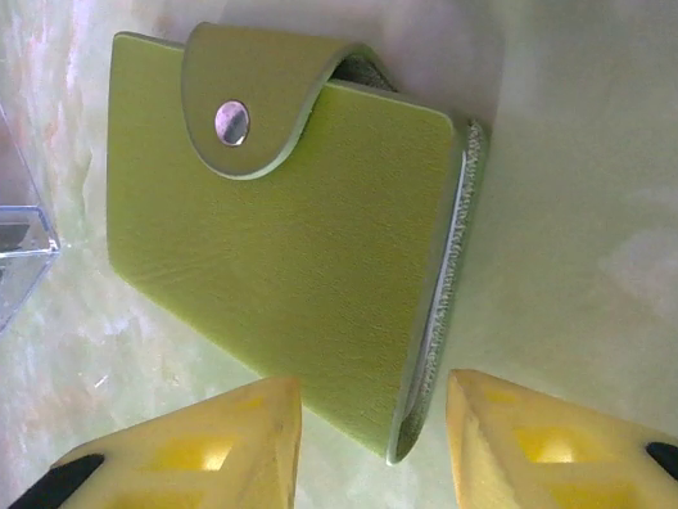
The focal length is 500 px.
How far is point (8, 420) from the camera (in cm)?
30.5
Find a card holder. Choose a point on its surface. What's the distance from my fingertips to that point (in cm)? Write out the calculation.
Where the fingertips would meet: pixel (373, 397), depth ~ 9.3 cm
Card holder: pixel (290, 199), depth ~ 10.6 cm
Ahead = object depth - fingertip depth = 10.6 - 9.3 = 1.3 cm
Right of the fingertips ~ -1.7 cm
Down from the fingertips ~ -3.7 cm
Straight-line distance = sqrt(ahead**2 + right**2 + down**2) = sqrt(1.3**2 + (-1.7)**2 + (-3.7)**2) = 4.3 cm
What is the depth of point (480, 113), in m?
0.10
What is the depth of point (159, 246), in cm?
13.8
